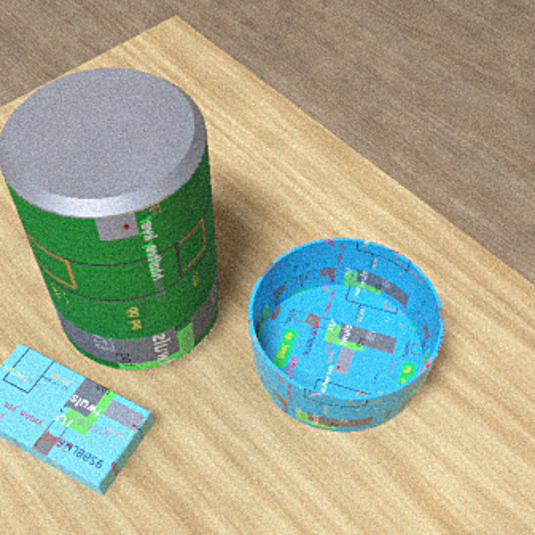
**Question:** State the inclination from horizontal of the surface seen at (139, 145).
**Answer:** 0 degrees.

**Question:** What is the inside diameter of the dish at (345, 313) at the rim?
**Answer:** 77 mm.

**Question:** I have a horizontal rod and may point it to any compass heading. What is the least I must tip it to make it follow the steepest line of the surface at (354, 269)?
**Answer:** 85 degrees.

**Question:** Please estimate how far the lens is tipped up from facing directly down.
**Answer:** 37 degrees.

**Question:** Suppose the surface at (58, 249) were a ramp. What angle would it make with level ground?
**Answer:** 90 degrees.

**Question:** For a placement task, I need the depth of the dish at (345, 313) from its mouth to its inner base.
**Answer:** 31 mm.

